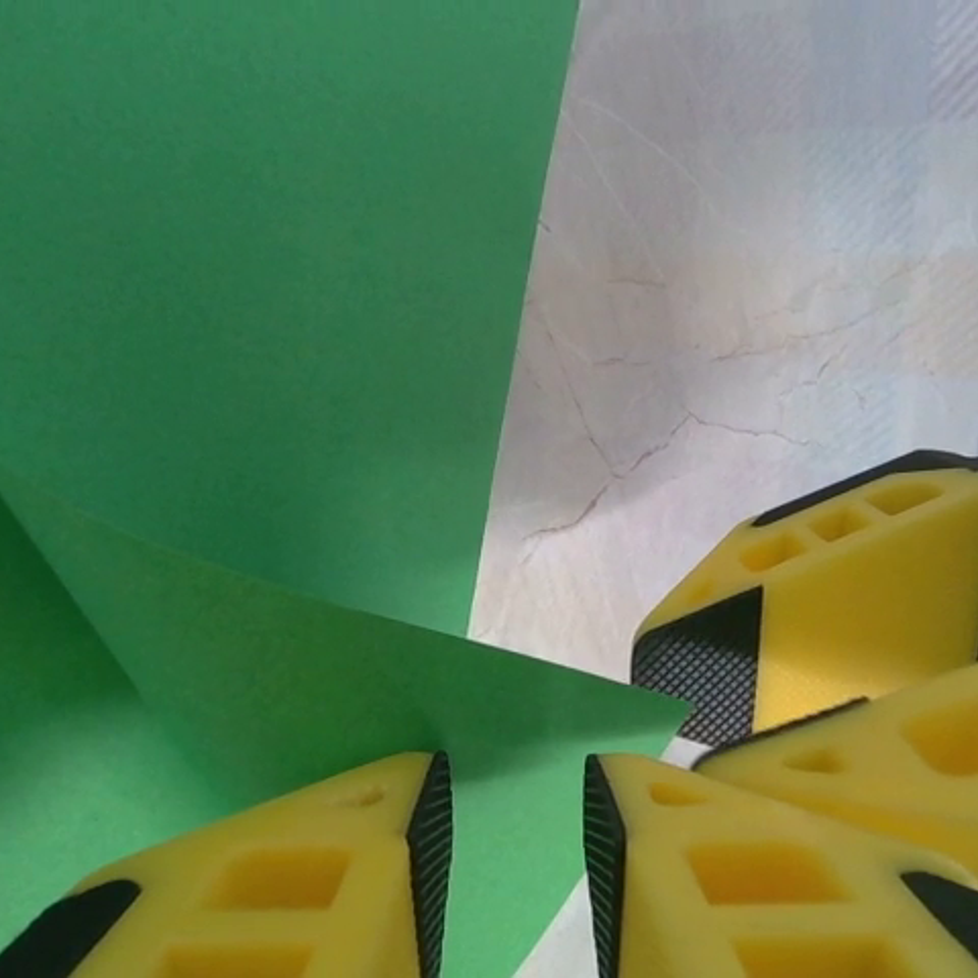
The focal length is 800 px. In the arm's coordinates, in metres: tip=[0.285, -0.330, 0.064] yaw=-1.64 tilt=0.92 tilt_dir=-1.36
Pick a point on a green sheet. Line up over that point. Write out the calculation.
Green sheet: pixel (202, 245)
Going straight down, the gripper lands at: (429, 754)
Error right in the picture ≈ -0.007 m
Error up in the picture ≈ 0.063 m
Picture right, in the arm's axes = (cos(yaw), sin(yaw)) = (cos(-1.64), sin(-1.64)) = (-0.069, -0.998)
Picture up, in the arm's axes = (-sin(yaw), cos(yaw)) = (0.998, -0.069)
Move = error right * picture right + error up * picture up = -0.007 * (-0.069, -0.998) + 0.063 * (0.998, -0.069) = (0.063, 0.003) m
New position = tip + move = (0.285, -0.330) + (0.063, 0.003) = (0.348, -0.327) m
Length of the move = sqrt(0.063^2 + 0.003^2) = 0.063 m
Lined up to begin with (within 0.02 m)? 0.063 >= 0.02, so no
